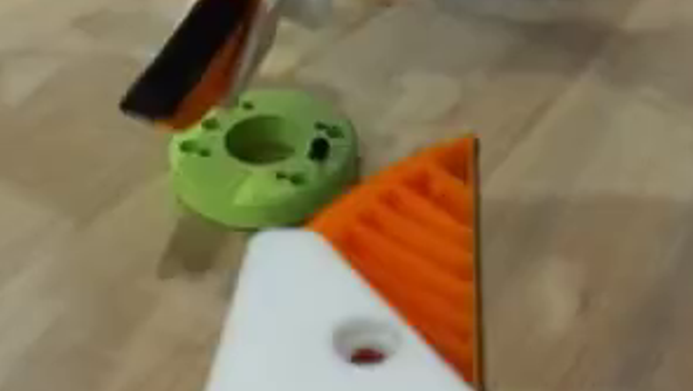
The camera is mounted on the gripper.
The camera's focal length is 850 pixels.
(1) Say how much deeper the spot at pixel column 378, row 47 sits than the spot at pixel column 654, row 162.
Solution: Around 3.3 inches.
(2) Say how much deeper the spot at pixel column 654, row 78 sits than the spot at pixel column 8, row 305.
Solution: Around 5.0 inches.
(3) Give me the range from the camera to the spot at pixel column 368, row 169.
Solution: Around 17.3 inches.
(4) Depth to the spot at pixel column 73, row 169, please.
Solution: Around 17.3 inches.
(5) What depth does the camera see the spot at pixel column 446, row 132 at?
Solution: Around 18.2 inches.
